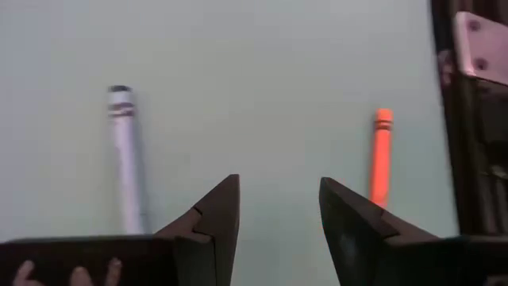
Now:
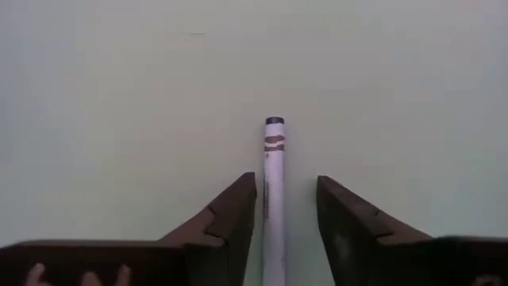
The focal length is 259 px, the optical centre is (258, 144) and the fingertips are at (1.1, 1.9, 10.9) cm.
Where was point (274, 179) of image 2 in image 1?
[122, 144]
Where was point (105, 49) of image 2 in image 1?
out of view
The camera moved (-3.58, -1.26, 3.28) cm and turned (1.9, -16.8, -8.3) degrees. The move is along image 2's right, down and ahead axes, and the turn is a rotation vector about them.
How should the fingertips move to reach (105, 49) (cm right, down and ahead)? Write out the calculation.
Same point in image 1: out of view, so can't triangulate
Estimated depth ≈ 11.2 cm
Right of the camera = (x − centre x) × depth / focal length = (105 − 258) × 11.2 / 259 = -6.6 cm
Down from the camera = (y − centre y) × depth / focal length = (49 − 144) × 11.2 / 259 = -4.1 cm
Offset = (right, down, depth) − fingertips = (-6.6, -4.1, 11.2) − (1.1, 1.9, 10.9) = (-7.7, -6.0, 0.3) cm
Would the fingertips close on that exact spot? no
